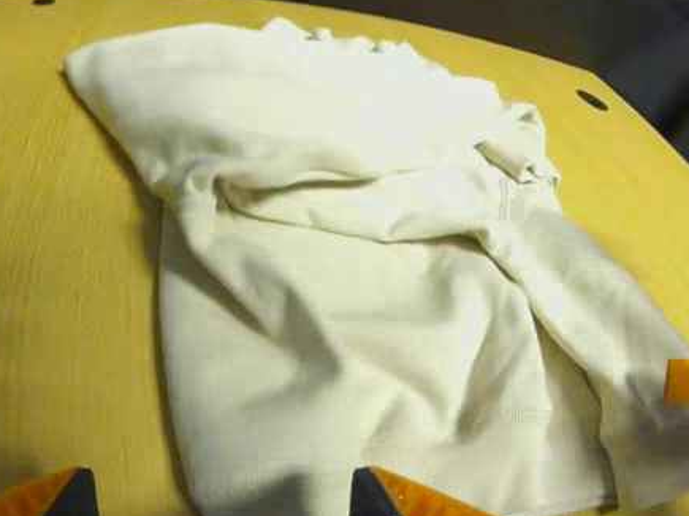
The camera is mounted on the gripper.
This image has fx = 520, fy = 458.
| measured depth of the garment seen at (376, 295) | 26.1 cm |
| distance between point (195, 405) and point (201, 203) | 11.0 cm |
| measured depth of point (195, 405) | 18.9 cm |
| distance from camera to point (616, 413) | 24.2 cm |
